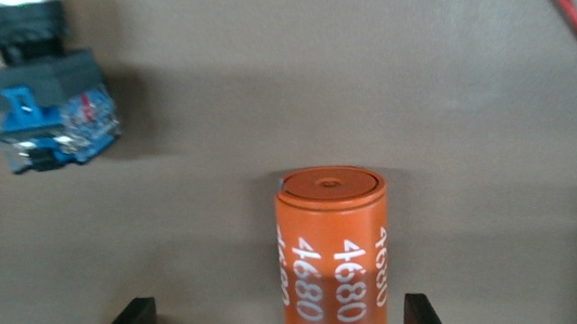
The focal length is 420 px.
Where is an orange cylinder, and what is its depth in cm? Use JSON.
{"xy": [333, 282], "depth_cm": 15.6}
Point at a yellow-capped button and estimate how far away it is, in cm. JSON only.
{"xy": [29, 55], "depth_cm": 15.2}
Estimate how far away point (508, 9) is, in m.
0.175
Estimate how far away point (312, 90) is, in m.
0.184
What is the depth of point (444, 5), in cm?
17.5
